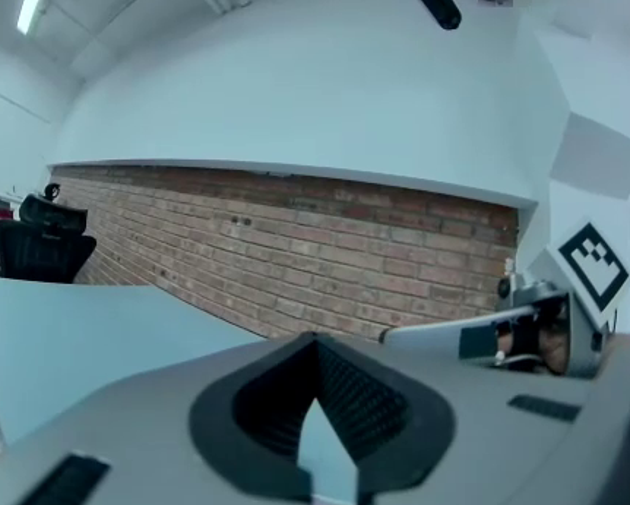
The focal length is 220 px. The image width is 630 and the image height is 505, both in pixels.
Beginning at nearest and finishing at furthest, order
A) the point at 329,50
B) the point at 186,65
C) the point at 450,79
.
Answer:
the point at 450,79
the point at 329,50
the point at 186,65

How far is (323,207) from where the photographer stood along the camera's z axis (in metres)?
0.83

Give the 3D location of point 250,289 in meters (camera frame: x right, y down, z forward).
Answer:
(-0.263, 0.153, 0.891)

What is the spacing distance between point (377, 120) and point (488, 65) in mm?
573

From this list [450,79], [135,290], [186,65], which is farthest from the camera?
[186,65]

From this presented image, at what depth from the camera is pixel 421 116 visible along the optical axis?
2.036ft

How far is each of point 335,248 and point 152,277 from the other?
1.01 meters

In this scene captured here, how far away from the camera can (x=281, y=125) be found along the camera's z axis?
2.515 feet

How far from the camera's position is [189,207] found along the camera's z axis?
3.400 feet

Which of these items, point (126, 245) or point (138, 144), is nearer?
point (138, 144)

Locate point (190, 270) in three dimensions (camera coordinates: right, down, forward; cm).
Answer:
(-59.7, 9.5, 99.0)

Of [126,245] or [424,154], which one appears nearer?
[424,154]

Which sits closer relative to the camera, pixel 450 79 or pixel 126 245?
pixel 450 79

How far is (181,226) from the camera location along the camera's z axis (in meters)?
1.04

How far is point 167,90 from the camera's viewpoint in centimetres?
104.7

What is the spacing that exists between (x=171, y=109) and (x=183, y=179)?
448mm

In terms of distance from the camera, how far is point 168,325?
70.1 cm

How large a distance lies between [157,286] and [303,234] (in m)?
0.87

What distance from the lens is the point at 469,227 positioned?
680 millimetres

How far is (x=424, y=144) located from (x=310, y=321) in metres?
0.73

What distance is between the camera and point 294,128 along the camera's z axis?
74.9 cm

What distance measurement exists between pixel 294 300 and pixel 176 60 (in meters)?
1.83

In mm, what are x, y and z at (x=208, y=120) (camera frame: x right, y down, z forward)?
(-519, -620, 885)
